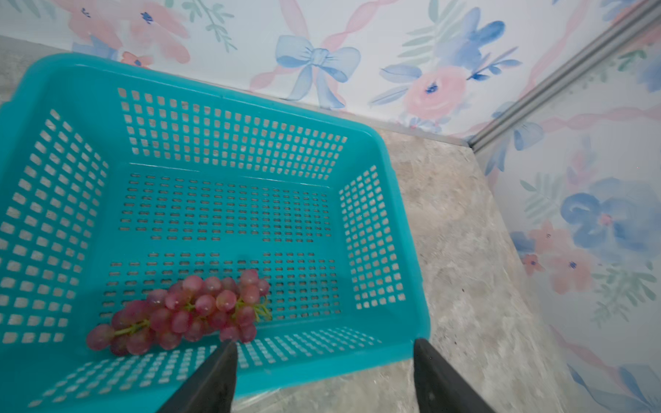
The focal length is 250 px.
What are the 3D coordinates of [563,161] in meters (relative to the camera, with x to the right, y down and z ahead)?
(0.496, -0.089, 0.533)

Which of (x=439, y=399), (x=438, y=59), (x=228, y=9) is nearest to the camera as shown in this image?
(x=439, y=399)

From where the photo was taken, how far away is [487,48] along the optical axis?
0.454 meters

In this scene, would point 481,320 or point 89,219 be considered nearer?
point 89,219

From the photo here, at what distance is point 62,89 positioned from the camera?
0.206 metres

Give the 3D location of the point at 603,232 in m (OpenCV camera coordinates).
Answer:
(0.518, 0.046, 0.475)

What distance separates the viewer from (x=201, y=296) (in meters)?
0.232

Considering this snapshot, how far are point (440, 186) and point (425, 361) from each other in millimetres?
492

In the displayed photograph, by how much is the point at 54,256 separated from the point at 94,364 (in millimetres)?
88

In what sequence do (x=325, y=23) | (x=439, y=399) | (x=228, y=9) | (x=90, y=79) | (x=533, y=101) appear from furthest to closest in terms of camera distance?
(x=533, y=101), (x=325, y=23), (x=228, y=9), (x=90, y=79), (x=439, y=399)

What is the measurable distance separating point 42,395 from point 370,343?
0.229m

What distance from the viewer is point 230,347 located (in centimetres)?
8.6

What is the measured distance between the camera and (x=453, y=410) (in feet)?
0.214

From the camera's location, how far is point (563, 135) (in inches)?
21.13

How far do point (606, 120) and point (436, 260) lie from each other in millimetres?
424

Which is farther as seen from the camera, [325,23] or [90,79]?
[325,23]

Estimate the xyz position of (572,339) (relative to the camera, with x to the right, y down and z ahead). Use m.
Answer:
(0.491, 0.253, 0.503)

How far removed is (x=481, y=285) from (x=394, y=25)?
0.443 metres

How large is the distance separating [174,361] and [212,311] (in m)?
0.045

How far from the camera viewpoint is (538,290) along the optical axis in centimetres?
56.0

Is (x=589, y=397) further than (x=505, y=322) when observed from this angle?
Yes

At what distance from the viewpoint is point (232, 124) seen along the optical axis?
0.281 metres

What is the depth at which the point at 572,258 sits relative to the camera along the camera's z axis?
0.512m
